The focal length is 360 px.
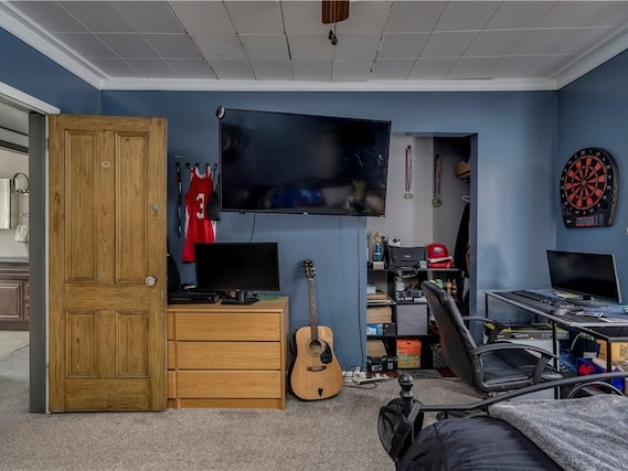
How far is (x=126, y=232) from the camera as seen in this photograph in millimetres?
2691

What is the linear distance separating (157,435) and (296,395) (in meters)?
0.99

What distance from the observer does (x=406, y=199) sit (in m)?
3.88

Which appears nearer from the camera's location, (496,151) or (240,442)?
(240,442)

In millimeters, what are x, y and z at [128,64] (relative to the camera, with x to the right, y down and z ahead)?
(-1507, -1392, 2961)

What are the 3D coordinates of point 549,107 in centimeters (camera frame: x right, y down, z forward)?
(213, -116, 322)

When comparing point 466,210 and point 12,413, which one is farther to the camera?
point 466,210

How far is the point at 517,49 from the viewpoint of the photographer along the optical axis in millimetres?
2659

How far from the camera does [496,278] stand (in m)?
3.26

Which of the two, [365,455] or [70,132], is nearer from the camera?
[365,455]

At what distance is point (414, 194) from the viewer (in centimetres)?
389

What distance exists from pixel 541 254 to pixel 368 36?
241 cm

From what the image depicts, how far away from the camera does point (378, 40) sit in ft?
8.32

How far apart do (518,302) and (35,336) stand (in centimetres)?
357

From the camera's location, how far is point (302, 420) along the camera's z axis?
8.27ft

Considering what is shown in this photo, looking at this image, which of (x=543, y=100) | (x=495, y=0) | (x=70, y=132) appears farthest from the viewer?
(x=543, y=100)

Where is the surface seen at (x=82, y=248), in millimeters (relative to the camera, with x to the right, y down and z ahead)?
(-1704, 98, 2686)

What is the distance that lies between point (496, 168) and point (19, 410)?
14.2ft

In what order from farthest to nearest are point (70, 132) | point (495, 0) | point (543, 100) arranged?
point (543, 100) → point (70, 132) → point (495, 0)

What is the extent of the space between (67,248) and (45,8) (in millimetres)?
1559

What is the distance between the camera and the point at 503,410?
45.3 inches

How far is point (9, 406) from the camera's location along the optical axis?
278 cm

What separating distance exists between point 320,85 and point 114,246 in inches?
85.1
